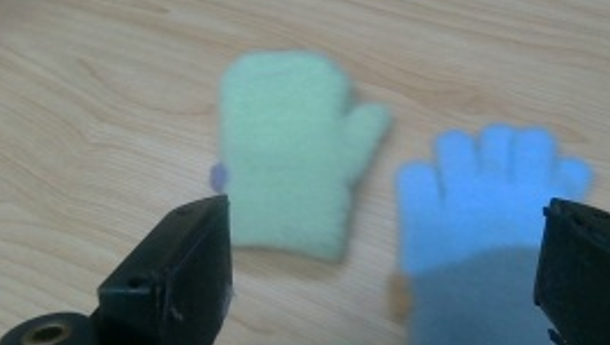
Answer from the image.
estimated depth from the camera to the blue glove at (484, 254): 20.2 cm
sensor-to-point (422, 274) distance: 20.2 cm
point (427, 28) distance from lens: 29.8 cm
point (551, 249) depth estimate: 9.3 cm
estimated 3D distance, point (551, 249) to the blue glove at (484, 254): 11.4 cm
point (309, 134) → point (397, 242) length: 6.4 cm
